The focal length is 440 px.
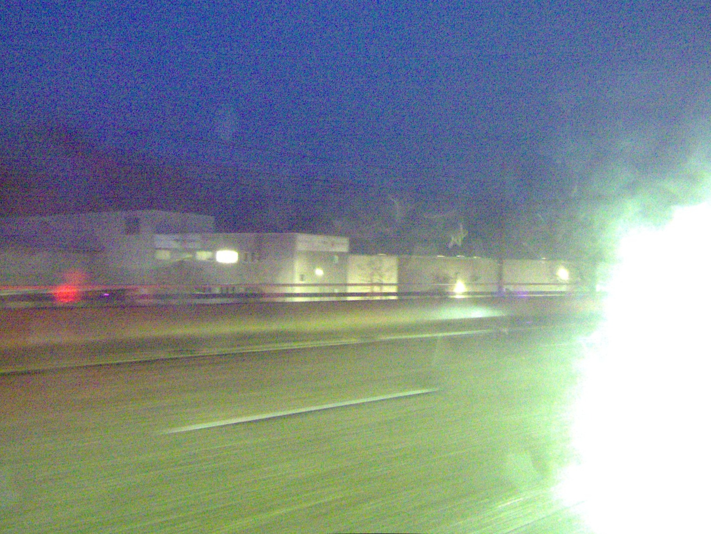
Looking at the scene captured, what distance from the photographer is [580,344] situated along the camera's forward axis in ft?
27.5

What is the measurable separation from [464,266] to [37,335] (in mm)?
65428

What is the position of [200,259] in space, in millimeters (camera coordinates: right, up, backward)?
(-18299, 863, -53017)

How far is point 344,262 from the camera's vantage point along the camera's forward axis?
5250 cm

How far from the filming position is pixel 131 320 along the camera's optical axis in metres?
7.13

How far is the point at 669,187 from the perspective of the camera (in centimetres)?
2216

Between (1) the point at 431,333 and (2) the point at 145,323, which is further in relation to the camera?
(1) the point at 431,333

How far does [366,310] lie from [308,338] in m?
1.44

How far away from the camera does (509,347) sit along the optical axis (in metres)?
8.08

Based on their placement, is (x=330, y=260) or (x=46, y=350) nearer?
(x=46, y=350)

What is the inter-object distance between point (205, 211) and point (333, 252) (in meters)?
24.2

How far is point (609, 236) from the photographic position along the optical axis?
4354 cm

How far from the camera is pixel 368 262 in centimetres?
5109

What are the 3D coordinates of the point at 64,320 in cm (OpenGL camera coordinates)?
(-432, -77, -677)

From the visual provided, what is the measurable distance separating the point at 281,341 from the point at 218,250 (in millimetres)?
45951

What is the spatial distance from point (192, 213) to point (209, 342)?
6027 centimetres

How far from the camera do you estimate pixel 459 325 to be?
10.1 m

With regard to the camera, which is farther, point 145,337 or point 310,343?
point 310,343

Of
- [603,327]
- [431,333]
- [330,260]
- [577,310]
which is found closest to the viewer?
[431,333]

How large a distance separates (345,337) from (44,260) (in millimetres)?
63406

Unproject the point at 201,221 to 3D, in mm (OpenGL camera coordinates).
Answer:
(-22182, 6243, -64895)

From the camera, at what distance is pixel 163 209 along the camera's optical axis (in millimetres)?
59808

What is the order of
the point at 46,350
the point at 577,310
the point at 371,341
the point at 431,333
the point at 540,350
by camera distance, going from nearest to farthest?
1. the point at 46,350
2. the point at 540,350
3. the point at 371,341
4. the point at 431,333
5. the point at 577,310
